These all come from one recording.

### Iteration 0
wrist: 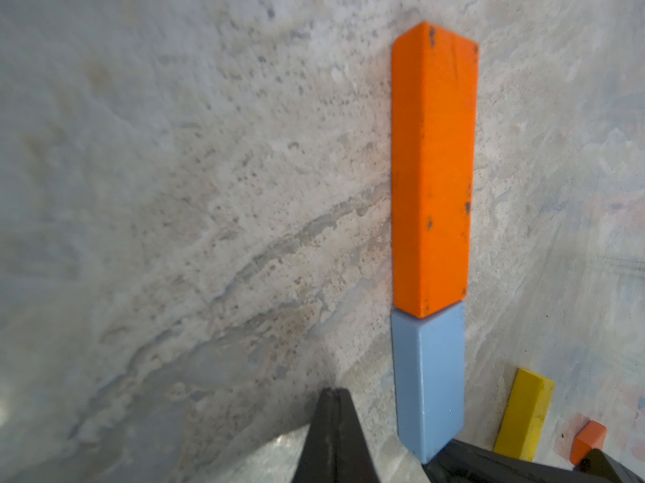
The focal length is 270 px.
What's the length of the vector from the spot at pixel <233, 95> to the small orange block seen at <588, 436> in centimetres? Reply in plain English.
Straight-line distance, the spot at pixel <233, 95> to the small orange block seen at <588, 436>: 45.8 centimeters.
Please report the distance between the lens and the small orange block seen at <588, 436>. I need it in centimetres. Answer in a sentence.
Looking through the camera, the small orange block seen at <588, 436> is about 28.6 centimeters away.
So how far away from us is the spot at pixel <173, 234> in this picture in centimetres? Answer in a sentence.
The spot at pixel <173, 234> is at a depth of 6.6 centimeters.

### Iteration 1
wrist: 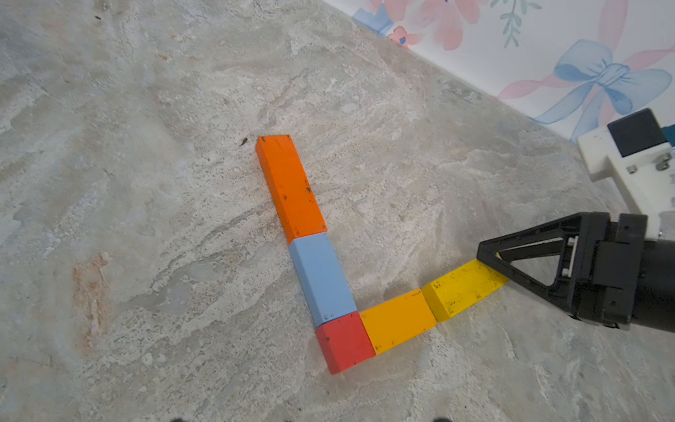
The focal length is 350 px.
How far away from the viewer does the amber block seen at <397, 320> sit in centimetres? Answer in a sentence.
The amber block seen at <397, 320> sits 25.1 centimeters from the camera.
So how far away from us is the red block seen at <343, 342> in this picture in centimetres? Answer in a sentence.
The red block seen at <343, 342> is at a depth of 22.6 centimeters.
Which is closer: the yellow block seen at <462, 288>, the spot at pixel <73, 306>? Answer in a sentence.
Of the yellow block seen at <462, 288> and the spot at pixel <73, 306>, nearest the camera position is the spot at pixel <73, 306>.

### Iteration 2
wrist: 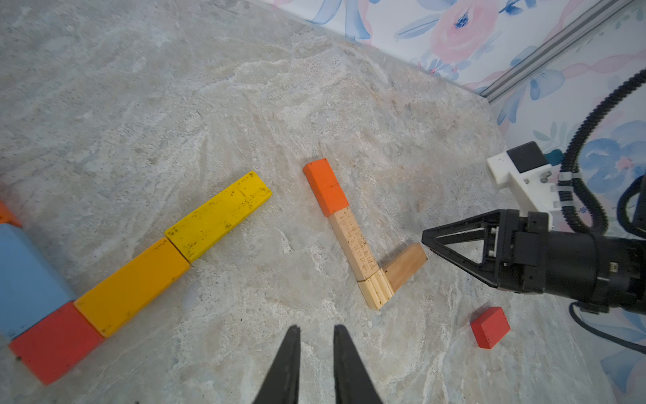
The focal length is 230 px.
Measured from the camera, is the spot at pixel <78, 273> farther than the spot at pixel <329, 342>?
No.
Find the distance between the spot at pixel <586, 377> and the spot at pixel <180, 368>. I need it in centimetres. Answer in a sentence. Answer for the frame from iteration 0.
A string stretched from the spot at pixel <586, 377> to the spot at pixel <180, 368> would measure 40.2 centimeters.
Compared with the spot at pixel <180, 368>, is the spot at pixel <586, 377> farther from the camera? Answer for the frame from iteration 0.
Yes.
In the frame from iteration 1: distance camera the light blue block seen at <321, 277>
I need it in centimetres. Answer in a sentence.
The light blue block seen at <321, 277> is at a depth of 24.2 centimeters.
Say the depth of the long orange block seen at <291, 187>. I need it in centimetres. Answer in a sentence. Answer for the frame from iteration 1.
Looking through the camera, the long orange block seen at <291, 187> is about 26.9 centimeters away.
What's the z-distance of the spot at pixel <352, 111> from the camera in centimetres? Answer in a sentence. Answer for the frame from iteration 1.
The camera sees the spot at pixel <352, 111> at a depth of 36.7 centimeters.
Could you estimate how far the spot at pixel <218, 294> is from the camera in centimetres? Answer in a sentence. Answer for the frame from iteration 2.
The distance from the camera to the spot at pixel <218, 294> is 18.9 centimeters.
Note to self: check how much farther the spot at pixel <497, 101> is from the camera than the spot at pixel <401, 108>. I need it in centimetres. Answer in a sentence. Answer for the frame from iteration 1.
From the camera, the spot at pixel <497, 101> is more distant than the spot at pixel <401, 108> by 9.7 centimeters.
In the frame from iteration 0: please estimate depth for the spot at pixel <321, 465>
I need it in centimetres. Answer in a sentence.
The depth of the spot at pixel <321, 465> is 6.2 centimeters.
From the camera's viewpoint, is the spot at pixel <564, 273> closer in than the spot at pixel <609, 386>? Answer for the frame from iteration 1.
Yes.
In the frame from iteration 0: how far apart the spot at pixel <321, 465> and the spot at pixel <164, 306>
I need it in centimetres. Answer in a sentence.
Measured in 3D, the distance from the spot at pixel <321, 465> to the spot at pixel <164, 306> is 5.1 centimeters.
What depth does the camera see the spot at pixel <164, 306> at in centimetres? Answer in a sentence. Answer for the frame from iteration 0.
In camera coordinates, the spot at pixel <164, 306> has a depth of 6.7 centimeters.
